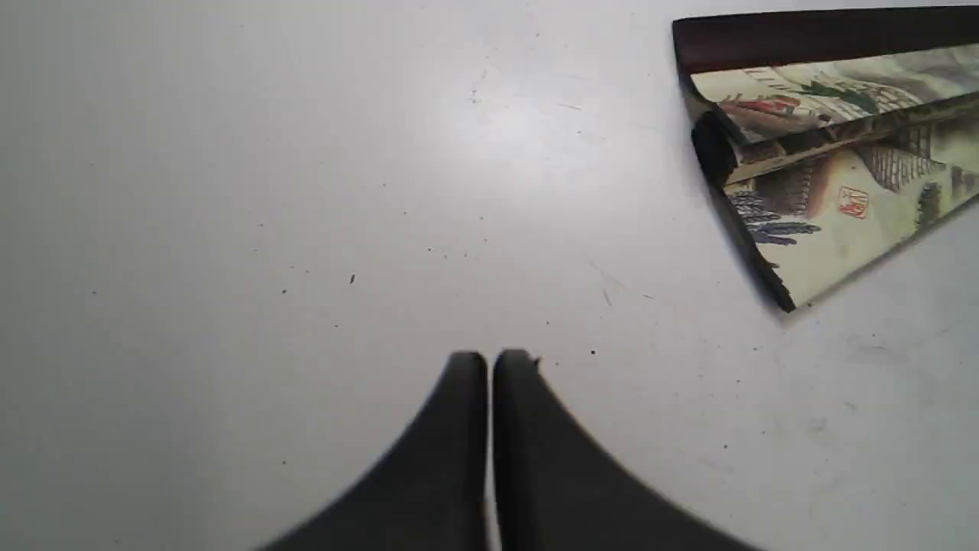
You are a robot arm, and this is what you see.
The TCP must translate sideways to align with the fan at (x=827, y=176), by 14.2 centimeters right.
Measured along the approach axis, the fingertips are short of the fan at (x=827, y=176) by 19.4 centimeters.
